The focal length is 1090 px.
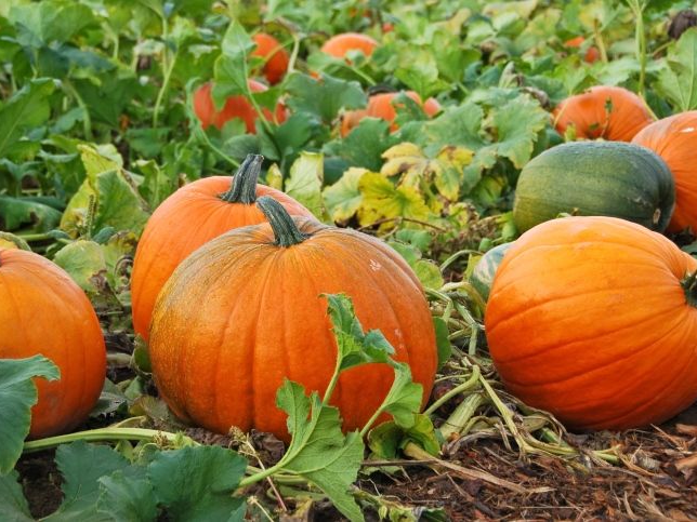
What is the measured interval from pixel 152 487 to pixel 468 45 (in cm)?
484

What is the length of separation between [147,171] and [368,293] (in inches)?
78.5

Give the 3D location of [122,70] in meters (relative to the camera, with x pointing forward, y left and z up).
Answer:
(5.76, 1.20, 1.01)

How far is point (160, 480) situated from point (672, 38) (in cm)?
498

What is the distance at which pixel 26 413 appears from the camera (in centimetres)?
208

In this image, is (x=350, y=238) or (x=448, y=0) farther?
(x=448, y=0)

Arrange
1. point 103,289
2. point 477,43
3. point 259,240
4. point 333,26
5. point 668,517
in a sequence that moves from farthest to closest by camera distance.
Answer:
1. point 333,26
2. point 477,43
3. point 103,289
4. point 259,240
5. point 668,517

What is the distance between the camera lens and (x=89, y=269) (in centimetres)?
336

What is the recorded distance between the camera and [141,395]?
9.44 feet

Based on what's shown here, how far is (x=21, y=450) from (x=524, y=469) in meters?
1.16

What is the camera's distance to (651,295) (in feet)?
8.81

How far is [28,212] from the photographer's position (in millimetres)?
4348

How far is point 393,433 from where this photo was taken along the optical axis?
2564 mm

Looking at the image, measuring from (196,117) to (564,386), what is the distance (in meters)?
2.57

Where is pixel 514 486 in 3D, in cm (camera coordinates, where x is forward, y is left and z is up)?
(245, -37, -51)

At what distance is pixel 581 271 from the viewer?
2.75 m

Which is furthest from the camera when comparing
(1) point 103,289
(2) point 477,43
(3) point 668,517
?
(2) point 477,43

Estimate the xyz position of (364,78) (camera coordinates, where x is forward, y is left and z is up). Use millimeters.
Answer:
(6256, -90, 1052)

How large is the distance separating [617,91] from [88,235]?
8.34ft

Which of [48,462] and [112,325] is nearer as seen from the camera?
[48,462]

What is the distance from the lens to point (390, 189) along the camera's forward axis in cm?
443

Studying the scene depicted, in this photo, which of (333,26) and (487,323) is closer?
(487,323)

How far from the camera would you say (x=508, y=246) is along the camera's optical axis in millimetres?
3459
